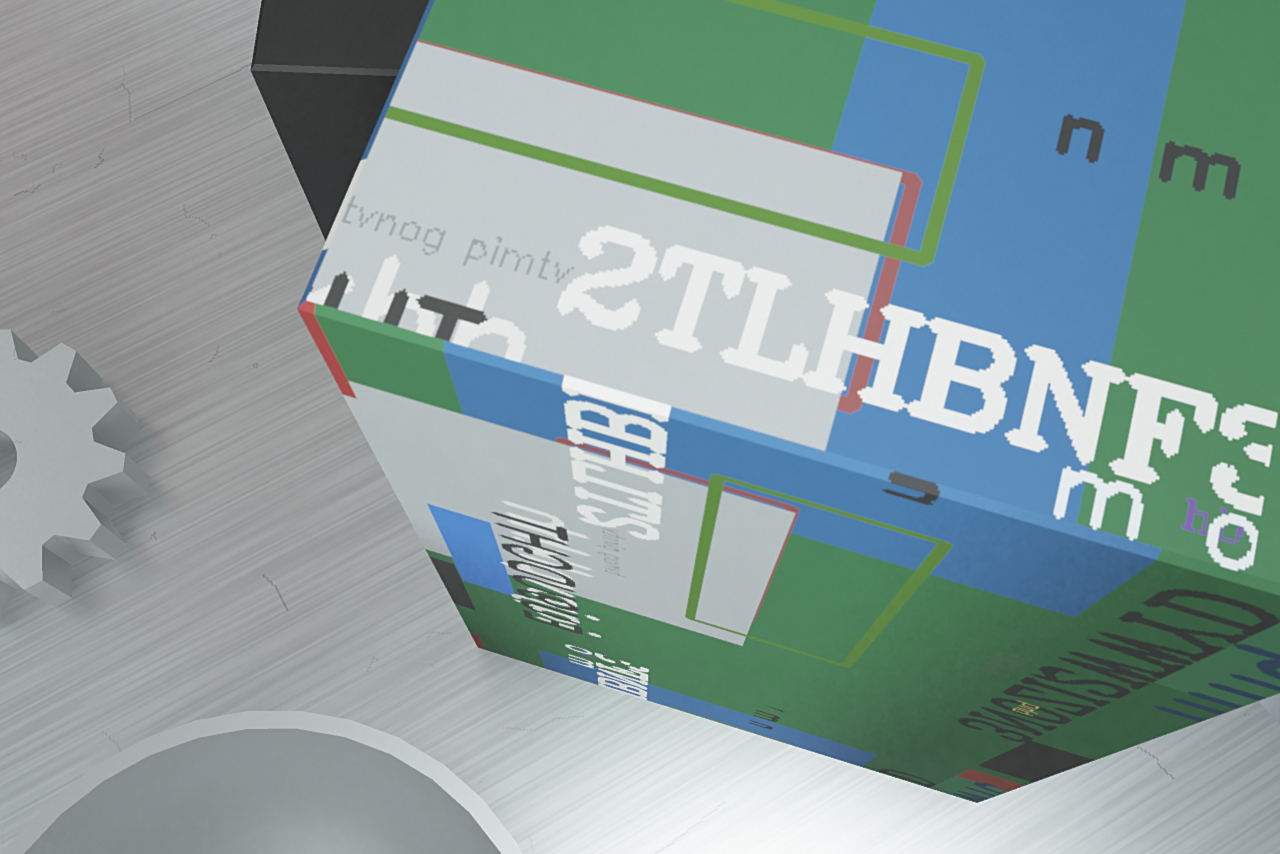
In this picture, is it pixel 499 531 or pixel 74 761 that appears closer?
pixel 499 531

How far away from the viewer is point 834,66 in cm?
13.5

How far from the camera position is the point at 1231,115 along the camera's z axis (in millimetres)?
134

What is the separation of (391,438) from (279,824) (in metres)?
0.13

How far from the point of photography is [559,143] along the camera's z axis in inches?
5.20

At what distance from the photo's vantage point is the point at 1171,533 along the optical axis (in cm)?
11.9

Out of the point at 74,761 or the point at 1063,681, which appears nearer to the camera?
the point at 1063,681

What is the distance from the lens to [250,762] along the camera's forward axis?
248 millimetres

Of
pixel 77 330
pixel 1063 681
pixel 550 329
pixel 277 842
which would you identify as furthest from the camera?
pixel 77 330

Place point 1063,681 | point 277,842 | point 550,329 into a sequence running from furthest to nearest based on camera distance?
point 277,842
point 1063,681
point 550,329

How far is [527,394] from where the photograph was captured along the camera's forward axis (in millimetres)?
129

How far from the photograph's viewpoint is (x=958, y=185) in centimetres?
13.1

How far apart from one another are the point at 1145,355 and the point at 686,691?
143 millimetres

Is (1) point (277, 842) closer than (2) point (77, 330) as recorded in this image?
Yes

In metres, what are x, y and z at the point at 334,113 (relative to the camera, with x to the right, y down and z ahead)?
(-0.054, -0.056, 0.249)

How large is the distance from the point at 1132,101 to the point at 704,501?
5.7 cm

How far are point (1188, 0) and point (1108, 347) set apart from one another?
0.128 feet

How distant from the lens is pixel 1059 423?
0.12 m

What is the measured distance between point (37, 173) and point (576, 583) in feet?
0.63

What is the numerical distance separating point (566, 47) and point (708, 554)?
6.0cm

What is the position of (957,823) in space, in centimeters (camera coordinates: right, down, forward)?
(6.1, 7.6, 26.9)

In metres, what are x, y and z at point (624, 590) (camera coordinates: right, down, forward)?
(-0.002, 0.022, 0.192)

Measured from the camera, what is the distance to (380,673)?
27.8 cm
